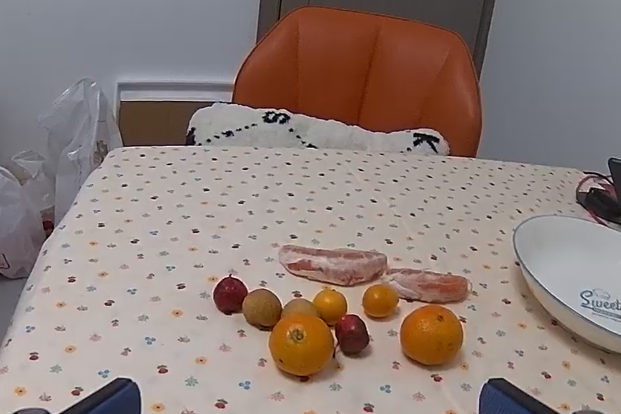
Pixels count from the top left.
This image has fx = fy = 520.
A speaker who always confuses left and right asks for 'the right one' of the small red fruit at pixel (231, 293) and the small orange fruit at pixel (430, 334) in this picture. Which do they actually want, the small orange fruit at pixel (430, 334) or the small red fruit at pixel (231, 293)? -> The small red fruit
Sweeping the small red fruit at pixel (231, 293) closer to the small orange fruit at pixel (430, 334): fingers go on which side of the small red fruit at pixel (231, 293), left or right, in the camera view? -> Left
Would cropping away the right half of this picture keep the part of the white plate at pixel (599, 280) in view? -> No
